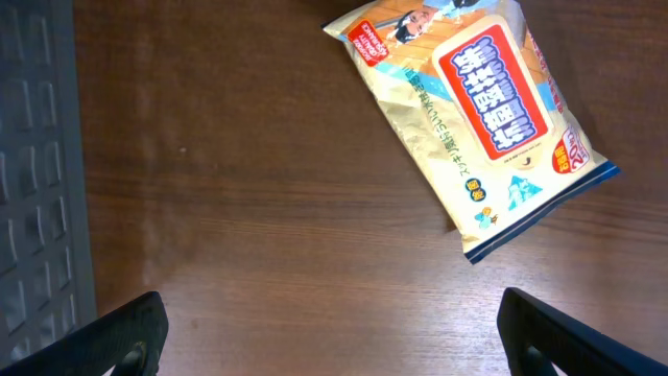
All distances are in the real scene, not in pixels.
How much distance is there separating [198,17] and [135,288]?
0.755 ft

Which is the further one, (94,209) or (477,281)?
(477,281)

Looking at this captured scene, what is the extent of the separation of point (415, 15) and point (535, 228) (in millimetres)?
213

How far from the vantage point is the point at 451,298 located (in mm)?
313

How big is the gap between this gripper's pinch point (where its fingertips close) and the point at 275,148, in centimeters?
19.5

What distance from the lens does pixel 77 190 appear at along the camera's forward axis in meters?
0.26

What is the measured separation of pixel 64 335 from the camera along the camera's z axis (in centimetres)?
25.2

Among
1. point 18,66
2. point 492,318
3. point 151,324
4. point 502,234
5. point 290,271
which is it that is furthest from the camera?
point 492,318

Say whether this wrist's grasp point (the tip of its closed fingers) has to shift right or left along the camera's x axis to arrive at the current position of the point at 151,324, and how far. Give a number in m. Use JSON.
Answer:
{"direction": "left", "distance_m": 0.047}

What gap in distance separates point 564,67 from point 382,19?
164mm

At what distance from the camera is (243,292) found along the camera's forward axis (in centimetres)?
30.0

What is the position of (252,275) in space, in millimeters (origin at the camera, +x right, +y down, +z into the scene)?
(-73, 75, 296)

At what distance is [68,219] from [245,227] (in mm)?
131

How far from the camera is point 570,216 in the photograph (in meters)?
0.30

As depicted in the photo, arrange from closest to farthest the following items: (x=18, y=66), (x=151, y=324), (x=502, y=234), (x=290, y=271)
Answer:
(x=151, y=324)
(x=18, y=66)
(x=502, y=234)
(x=290, y=271)

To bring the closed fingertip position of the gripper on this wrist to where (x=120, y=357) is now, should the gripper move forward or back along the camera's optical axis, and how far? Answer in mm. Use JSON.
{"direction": "back", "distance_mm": 19}

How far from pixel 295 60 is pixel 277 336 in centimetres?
24.2

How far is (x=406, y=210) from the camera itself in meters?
0.29

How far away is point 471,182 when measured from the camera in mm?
258

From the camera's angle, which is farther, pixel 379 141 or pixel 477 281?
pixel 477 281

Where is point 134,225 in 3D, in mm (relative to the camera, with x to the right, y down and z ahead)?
(-167, 30, 279)

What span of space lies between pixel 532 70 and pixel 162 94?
10.51 inches

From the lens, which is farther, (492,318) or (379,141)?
(492,318)

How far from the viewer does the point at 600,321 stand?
0.33m

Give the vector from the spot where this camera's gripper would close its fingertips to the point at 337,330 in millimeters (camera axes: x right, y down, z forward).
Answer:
(3, 98, 219)

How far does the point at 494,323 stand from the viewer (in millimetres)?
322

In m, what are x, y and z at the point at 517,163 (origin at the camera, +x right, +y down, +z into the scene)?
(0.134, -0.019, 0.249)
